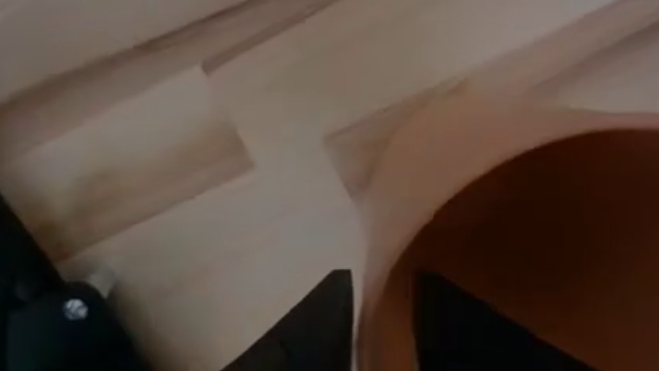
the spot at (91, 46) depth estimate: 0.193 m
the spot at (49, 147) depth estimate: 0.204 m
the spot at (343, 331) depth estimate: 0.078 m
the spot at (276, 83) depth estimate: 0.198 m
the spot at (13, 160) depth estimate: 0.206 m
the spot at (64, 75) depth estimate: 0.196 m
